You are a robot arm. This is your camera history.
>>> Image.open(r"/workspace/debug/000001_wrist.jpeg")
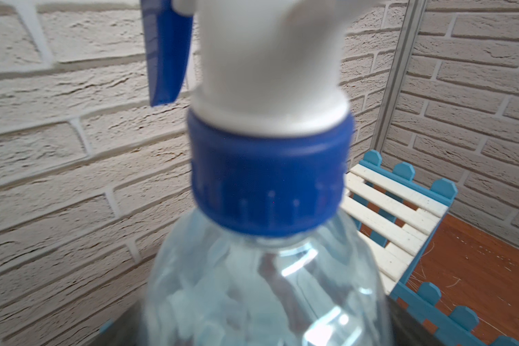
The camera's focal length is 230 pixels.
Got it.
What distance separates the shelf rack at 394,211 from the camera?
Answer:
Approximately 8.4 in.
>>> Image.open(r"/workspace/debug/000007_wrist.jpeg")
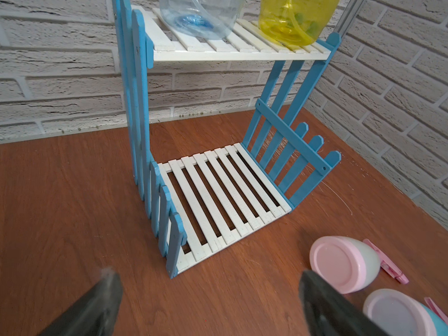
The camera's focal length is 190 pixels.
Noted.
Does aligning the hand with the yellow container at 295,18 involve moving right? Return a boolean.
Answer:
True
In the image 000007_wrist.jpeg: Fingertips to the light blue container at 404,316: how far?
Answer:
Approximately 14.0 in.
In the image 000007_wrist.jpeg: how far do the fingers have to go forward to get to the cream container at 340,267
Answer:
Approximately 5.9 in.
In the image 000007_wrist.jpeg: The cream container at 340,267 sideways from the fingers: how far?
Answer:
Right 8.2 in.
